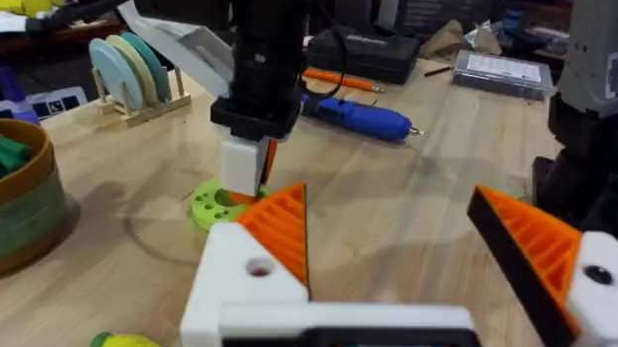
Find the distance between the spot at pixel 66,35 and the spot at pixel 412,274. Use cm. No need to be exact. 150 cm
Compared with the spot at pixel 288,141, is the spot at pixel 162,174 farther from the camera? no
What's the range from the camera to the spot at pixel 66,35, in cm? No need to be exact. 131 cm
